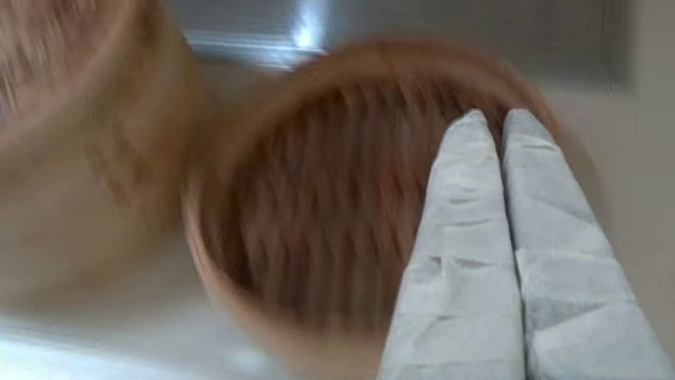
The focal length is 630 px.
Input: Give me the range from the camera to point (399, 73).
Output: ~54.1cm
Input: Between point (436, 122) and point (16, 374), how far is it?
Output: ~37.0cm
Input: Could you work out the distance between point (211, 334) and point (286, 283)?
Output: ~7.3cm
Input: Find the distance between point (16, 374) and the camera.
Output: ~52.4cm
